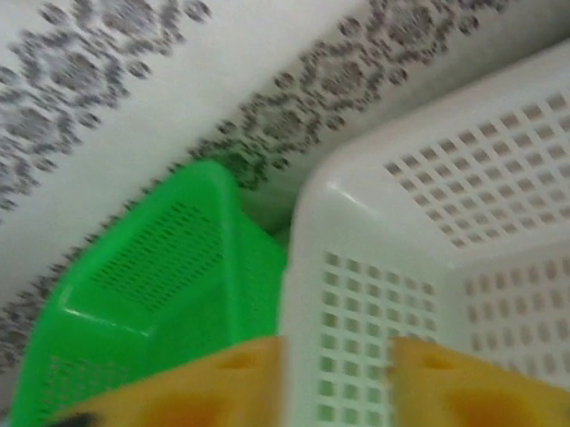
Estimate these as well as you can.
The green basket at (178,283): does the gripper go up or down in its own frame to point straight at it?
Down
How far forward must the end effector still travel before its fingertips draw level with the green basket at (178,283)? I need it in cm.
30.0 cm
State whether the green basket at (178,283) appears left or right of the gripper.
Left
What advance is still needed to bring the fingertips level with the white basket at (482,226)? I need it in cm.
16.7 cm
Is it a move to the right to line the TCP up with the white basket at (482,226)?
Yes
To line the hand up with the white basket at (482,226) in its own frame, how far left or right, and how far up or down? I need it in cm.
Right 8.2 cm, down 7.4 cm
